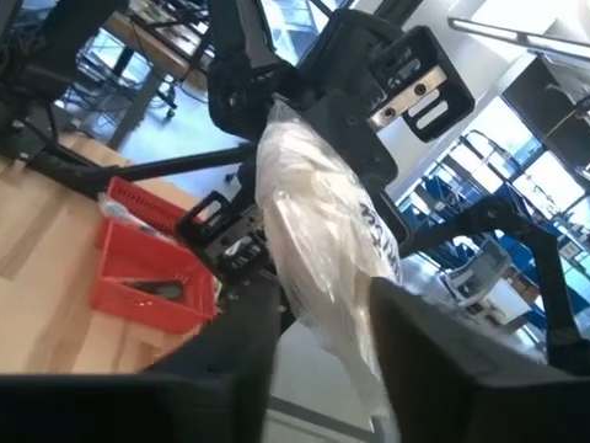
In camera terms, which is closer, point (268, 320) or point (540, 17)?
point (268, 320)

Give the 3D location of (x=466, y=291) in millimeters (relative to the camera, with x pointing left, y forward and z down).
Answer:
(-1690, 3908, 685)

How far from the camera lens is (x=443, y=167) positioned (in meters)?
4.829

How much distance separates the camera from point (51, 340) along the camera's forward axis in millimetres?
405

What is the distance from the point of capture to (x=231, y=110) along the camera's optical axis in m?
0.330

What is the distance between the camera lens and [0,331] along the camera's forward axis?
14.89 inches

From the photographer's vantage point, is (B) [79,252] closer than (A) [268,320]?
No

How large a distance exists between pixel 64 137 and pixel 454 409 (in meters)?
0.768

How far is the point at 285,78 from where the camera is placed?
317 millimetres

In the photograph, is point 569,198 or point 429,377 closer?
point 429,377

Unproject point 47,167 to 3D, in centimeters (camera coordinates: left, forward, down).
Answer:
(37.1, 59.1, -8.0)

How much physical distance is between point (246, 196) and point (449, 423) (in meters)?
0.188

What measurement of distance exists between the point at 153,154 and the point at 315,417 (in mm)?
1924

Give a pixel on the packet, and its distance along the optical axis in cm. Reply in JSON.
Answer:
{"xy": [322, 234], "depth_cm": 11.6}

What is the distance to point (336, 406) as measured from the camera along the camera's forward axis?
2035 millimetres

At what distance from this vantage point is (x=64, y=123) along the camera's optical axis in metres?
0.661

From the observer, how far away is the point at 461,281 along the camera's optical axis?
157.81 inches

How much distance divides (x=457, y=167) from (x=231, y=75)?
4.933 metres
